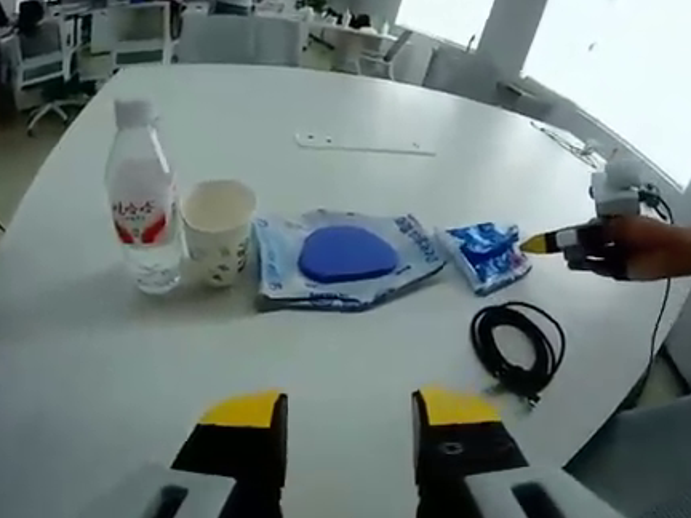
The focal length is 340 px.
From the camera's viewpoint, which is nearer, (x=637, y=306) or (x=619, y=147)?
(x=637, y=306)

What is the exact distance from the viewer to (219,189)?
0.923 ft

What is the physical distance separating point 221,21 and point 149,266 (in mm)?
1062

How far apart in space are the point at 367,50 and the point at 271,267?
145.60 inches

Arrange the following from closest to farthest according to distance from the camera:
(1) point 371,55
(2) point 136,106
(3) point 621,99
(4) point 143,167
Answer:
1. (2) point 136,106
2. (4) point 143,167
3. (3) point 621,99
4. (1) point 371,55

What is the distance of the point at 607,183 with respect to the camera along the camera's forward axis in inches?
12.49

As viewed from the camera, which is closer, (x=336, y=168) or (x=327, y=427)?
(x=327, y=427)

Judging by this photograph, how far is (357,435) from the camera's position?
9.05 inches

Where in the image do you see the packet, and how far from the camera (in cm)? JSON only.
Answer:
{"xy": [485, 253], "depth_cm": 39.5}

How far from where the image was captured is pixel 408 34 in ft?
8.232

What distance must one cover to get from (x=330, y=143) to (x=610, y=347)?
0.568m

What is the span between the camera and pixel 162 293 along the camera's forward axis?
27.7cm

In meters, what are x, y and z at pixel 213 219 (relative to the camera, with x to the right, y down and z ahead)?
(-0.114, -0.033, 0.274)

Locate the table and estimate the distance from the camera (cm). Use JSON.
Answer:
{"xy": [355, 392], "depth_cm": 25.7}

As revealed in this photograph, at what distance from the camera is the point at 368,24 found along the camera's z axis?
3148 millimetres

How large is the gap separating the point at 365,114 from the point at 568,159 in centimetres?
89.5

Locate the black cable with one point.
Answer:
[520,346]

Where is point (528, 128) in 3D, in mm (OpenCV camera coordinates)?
(798, -563, 1236)

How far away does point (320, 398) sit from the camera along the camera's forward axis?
24.6cm

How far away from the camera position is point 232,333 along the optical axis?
10.60 inches
